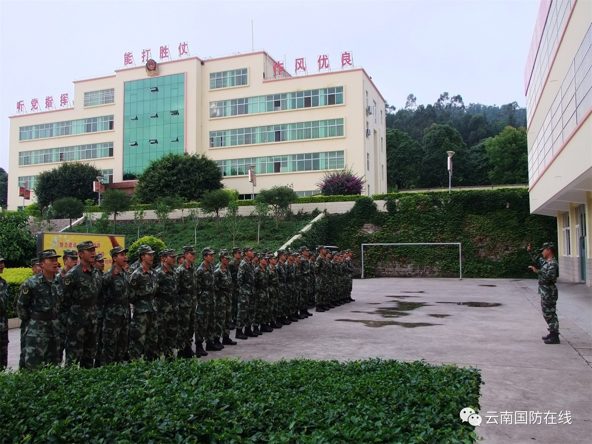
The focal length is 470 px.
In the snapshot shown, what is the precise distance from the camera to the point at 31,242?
543 inches

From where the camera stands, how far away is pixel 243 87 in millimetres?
32781

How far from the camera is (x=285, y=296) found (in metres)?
9.20

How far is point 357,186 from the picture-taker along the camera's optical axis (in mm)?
26203

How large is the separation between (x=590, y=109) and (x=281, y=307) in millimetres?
6301

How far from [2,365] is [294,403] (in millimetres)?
3628

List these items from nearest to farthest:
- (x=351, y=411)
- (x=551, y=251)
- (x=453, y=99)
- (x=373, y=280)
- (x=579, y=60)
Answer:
(x=351, y=411) → (x=551, y=251) → (x=579, y=60) → (x=373, y=280) → (x=453, y=99)

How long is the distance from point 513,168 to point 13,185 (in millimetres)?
43495

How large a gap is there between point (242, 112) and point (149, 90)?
751 centimetres

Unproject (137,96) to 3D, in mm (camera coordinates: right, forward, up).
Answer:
(-11875, 35000, 9399)

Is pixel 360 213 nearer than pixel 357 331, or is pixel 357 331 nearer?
pixel 357 331

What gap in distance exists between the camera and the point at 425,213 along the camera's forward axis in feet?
74.1

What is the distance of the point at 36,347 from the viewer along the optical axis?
4.47 m

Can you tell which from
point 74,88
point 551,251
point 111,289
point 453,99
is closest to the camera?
point 111,289

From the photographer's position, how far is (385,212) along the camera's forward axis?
23.4 m

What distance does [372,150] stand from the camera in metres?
33.0

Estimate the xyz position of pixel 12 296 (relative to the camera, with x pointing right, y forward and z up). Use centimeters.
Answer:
(-539, 884, -141)

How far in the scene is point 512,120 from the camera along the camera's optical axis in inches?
2088

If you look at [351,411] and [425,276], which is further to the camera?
[425,276]

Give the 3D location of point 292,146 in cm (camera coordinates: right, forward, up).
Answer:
(-23, 3173, 516)

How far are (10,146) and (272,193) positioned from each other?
2926cm

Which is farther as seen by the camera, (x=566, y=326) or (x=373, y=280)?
(x=373, y=280)

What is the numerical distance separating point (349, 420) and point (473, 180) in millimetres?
45959
